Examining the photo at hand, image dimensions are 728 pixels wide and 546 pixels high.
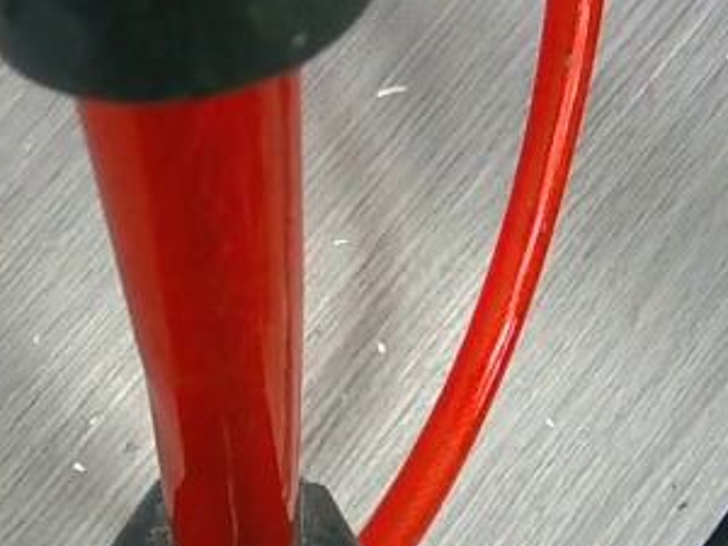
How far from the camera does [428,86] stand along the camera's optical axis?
0.989 ft

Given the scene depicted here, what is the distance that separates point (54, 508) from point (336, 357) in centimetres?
9.2

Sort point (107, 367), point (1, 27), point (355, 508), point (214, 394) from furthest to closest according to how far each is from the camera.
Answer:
1. point (355, 508)
2. point (107, 367)
3. point (214, 394)
4. point (1, 27)

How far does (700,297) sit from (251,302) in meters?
0.290

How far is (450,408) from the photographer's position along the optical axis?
0.258m

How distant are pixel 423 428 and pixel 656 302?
9.1cm

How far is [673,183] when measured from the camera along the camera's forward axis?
33.0 cm

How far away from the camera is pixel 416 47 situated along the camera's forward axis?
0.989 ft

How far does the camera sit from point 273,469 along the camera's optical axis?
0.083 meters

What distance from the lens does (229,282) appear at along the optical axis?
0.204ft

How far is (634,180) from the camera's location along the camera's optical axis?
0.325 metres

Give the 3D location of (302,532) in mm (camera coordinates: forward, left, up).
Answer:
(115, 8, -32)

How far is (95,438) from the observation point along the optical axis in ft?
0.830

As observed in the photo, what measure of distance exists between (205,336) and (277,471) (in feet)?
0.078

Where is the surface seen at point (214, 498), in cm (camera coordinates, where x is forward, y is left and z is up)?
(8.3, 1.3, -2.0)

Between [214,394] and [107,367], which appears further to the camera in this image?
[107,367]

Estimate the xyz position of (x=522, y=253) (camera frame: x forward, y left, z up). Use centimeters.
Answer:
(26.1, -4.1, 0.4)

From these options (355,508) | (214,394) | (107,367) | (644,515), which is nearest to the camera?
(214,394)

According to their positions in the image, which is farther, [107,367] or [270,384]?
[107,367]

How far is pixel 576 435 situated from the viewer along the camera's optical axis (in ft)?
1.009

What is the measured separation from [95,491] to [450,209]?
0.135 m

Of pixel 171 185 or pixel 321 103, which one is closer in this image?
pixel 171 185

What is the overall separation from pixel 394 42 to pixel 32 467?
164 millimetres
